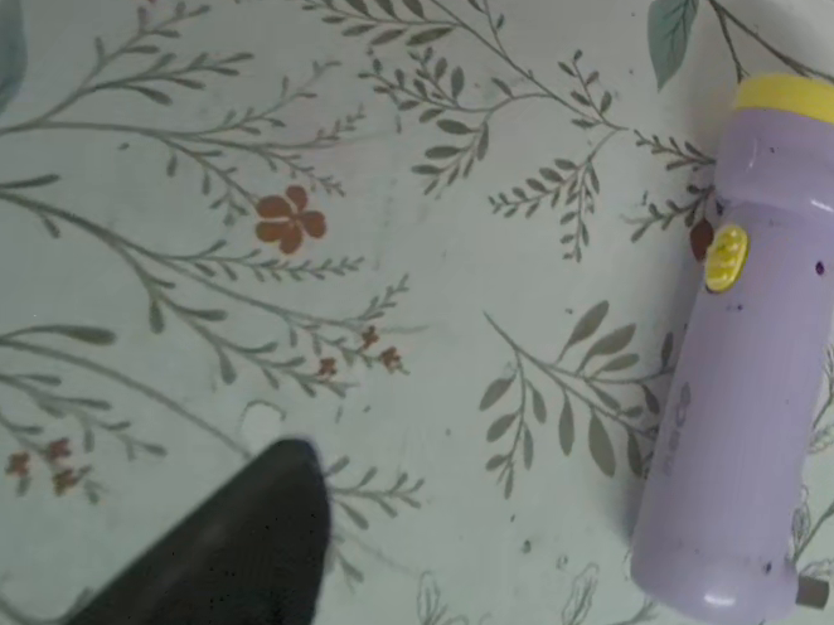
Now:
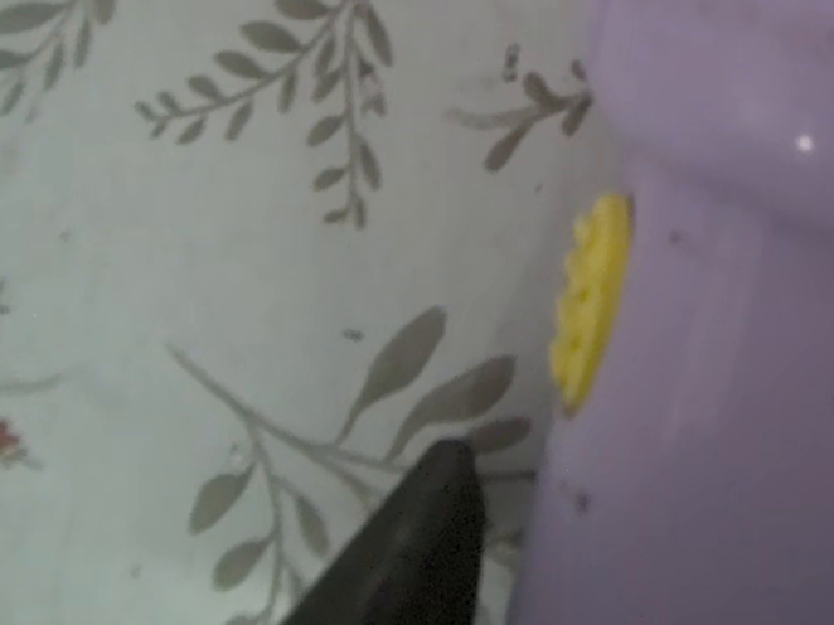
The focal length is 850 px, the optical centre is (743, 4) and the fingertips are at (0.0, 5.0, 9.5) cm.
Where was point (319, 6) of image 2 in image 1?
[572, 165]
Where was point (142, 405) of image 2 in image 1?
[466, 341]
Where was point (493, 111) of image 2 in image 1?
[636, 217]
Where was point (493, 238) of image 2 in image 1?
[630, 271]
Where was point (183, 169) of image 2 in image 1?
[504, 228]
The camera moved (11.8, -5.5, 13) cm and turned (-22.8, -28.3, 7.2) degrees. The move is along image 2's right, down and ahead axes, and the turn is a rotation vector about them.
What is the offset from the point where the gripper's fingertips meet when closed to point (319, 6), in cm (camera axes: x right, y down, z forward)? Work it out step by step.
Match in image 1: (572, 165)
Lens distortion: small
With the camera's turn undone = (572, 165) rotated by (22.8, 28.3, -7.2) degrees = (1007, -192)
Parallax in x = 1007 - 319 = 688 px
Pixels from centre = 1007 - 743 = 264 px
Depth = (focal length * move right - pixels from centre * move ahead) / parallax = (850 * 11.8 - 264 * 13) / 688 = (10030 - 3432) / 688 = 6598 / 688 = 9.6 cm
Right of the camera = (x - centre x) * depth / focal length = (319 - 743) * 9.6 / 850 = -4.8 cm
Down from the camera = (y - centre y) * depth / focal length = (6 - 4) * 9.6 / 850 = 0.0 cm
From the fingertips = (right, down, depth) - fingertips = (-4.8, 0.0, 9.6) - (0.0, 5.0, 9.5) = (-4.8, -5.0, 0.1) cm
Between the fingers? no
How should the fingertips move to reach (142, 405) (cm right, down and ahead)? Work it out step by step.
Match in image 1: (466, 341)
Lens distortion: small
With the camera's turn undone = (466, 341) rotated by (22.8, 28.3, -7.2) degrees = (925, -20)
Parallax in x = 925 - 142 = 783 px
Pixels from centre = 925 - 743 = 182 px
Depth = (focal length * move right - pixels from centre * move ahead) / parallax = (850 * 11.8 - 182 * 13) / 783 = (10030 - 2366) / 783 = 7664 / 783 = 9.8 cm
Right of the camera ~ -6.9 cm
Down from the camera ~ 4.3 cm
From the fingertips = (right, down, depth) - fingertips = (-6.9, 4.3, 9.8) - (0.0, 5.0, 9.5) = (-6.9, -0.7, 0.3) cm
Between the fingers? no
